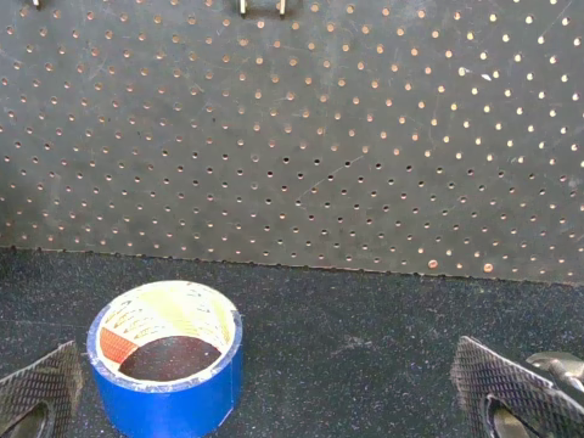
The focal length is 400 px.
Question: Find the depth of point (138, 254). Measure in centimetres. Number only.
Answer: 37.5

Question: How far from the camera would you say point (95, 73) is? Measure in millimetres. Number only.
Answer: 308

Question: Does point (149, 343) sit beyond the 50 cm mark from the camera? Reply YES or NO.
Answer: NO

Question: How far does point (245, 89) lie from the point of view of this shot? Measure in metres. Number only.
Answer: 0.313

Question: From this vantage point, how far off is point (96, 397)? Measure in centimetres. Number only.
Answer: 24.7

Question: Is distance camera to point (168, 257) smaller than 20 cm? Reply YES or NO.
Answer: NO

